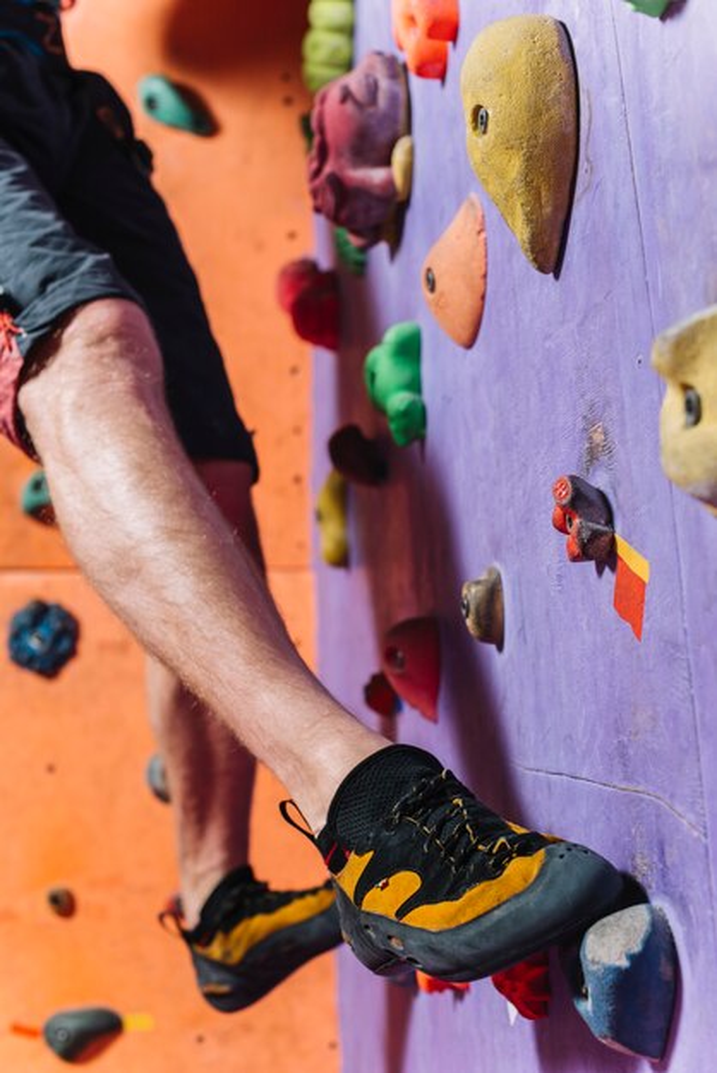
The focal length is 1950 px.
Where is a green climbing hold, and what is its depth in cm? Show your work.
Pixel: (398, 381)
Opposite edges: (393, 326), (403, 446)
Size in the image = √((403 − 393)² + (446 − 326)²) = 120 px
Real size ≈ 14.6 cm
Distance from the camera = focal length × real size ÷ size in the image = 1950 × 14.6 ÷ 120 = 237.2 cm
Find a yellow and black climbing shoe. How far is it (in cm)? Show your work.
Pixel: (450, 873)
Opposite edges: (326, 828), (587, 924)
Size in the image = √((587 − 326)² + (924 − 828)²) = 278 px
Real size ≈ 23.5 cm
Distance from the camera = focal length × real size ÷ size in the image = 1950 × 23.5 ÷ 278 = 164.8 cm
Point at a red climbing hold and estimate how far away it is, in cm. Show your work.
Pixel: (414, 664)
Opposite edges: (409, 619), (427, 719)
Size in the image = √((427 − 409)² + (719 − 619)²) = 102 px
Real size ≈ 11.5 cm
Distance from the camera = focal length × real size ÷ size in the image = 1950 × 11.5 ÷ 102 = 219.9 cm
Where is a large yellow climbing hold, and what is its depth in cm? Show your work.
Pixel: (524, 125)
Opposite edges: (513, 19), (541, 269)
Size in the image = √((541 − 513)² + (269 − 19)²) = 252 px
Real size ≈ 22.2 cm
Distance from the camera = focal length × real size ÷ size in the image = 1950 × 22.2 ÷ 252 = 171.8 cm
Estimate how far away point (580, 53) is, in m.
1.678
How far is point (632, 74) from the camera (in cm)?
157.6
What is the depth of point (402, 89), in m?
2.397
